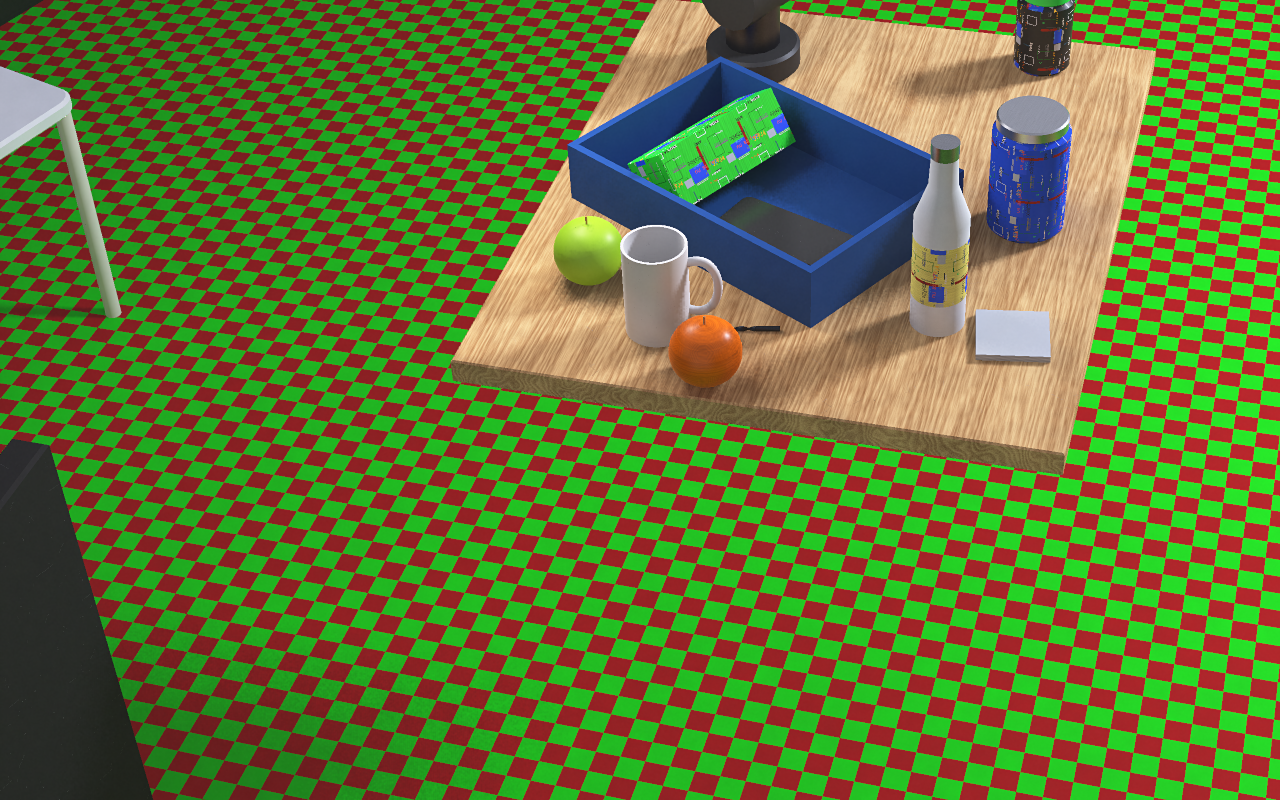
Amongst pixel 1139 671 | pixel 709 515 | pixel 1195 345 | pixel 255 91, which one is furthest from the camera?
pixel 255 91

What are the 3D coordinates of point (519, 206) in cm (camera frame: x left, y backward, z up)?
(23.1, -420.5, 37.1)

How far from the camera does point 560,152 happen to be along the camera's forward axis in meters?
4.342

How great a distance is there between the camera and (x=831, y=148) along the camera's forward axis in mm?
2614

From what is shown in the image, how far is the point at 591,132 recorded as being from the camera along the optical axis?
2578 millimetres

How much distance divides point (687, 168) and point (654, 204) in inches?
2.45

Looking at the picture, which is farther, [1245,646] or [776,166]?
[1245,646]

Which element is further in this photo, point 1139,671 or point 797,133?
point 1139,671

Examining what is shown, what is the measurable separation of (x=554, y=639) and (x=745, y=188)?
977 mm

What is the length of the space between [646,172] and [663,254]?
7.01 inches

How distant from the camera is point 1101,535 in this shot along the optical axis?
3432mm

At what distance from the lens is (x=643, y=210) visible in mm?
2514

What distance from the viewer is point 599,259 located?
2426mm

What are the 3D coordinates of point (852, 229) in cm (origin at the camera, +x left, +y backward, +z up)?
(-24.5, -252.6, 19.6)

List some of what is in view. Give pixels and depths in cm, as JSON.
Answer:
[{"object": "phone", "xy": [785, 229], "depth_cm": 251.8}, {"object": "jar", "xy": [1029, 169], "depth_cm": 242.2}]

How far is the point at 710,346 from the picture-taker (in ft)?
7.467

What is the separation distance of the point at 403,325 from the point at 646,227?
1632 mm

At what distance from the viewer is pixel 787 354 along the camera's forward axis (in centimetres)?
236.0
